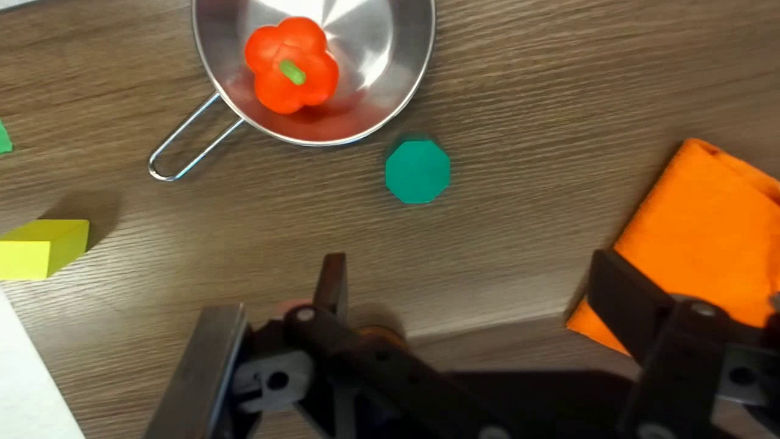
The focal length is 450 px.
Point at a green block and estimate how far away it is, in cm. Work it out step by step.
Pixel: (418, 160)
Opposite edges: (417, 137), (417, 203)
Apparent span = 203 - 137 = 66 px
Real span: about 4.0 cm
Depth = focal length * real span / apparent span = 450 * 4.0 / 66 = 27.3 cm
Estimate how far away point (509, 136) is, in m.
0.310
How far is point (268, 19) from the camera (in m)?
0.281
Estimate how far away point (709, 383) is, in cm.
8.4
